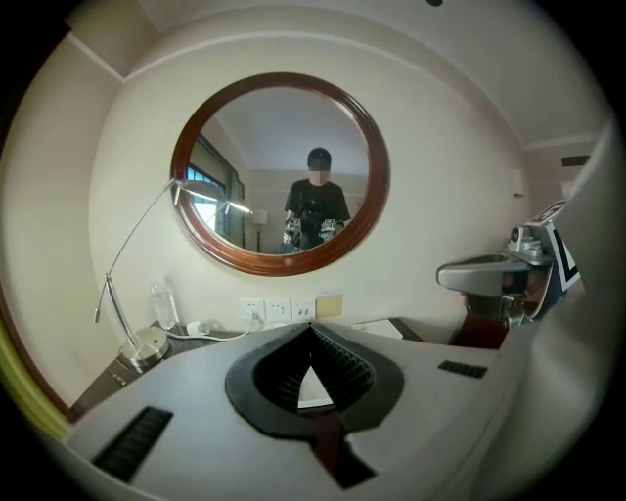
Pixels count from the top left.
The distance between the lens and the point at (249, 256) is 46.3 centimetres.
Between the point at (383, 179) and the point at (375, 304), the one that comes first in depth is the point at (383, 179).
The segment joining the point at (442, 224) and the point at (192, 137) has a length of 111.7 centimetres.
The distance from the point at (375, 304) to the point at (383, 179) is 50.3 centimetres.
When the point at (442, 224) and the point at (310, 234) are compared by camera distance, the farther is the point at (442, 224).
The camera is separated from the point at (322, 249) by 49.0 centimetres.
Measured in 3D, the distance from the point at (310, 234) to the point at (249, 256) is 21.3 centimetres.
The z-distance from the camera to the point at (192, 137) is 37.5 centimetres.
